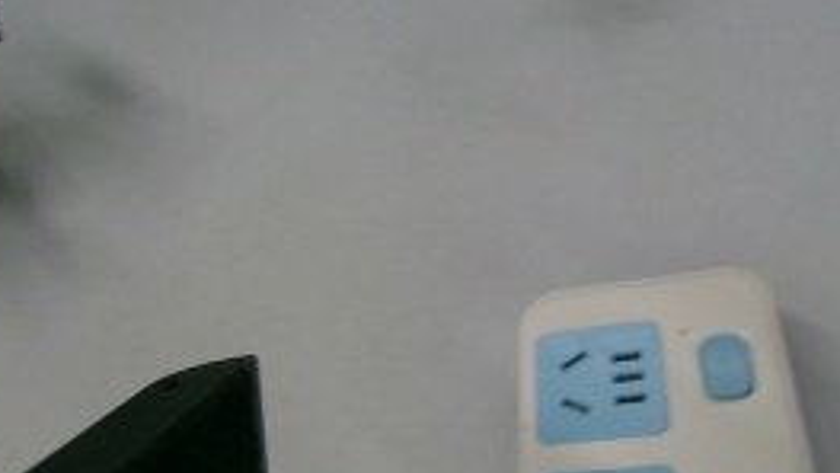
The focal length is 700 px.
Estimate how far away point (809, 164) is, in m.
0.240
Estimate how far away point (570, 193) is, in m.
0.260
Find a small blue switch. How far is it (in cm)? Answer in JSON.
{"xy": [726, 359], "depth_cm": 17.8}
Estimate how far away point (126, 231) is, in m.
0.315
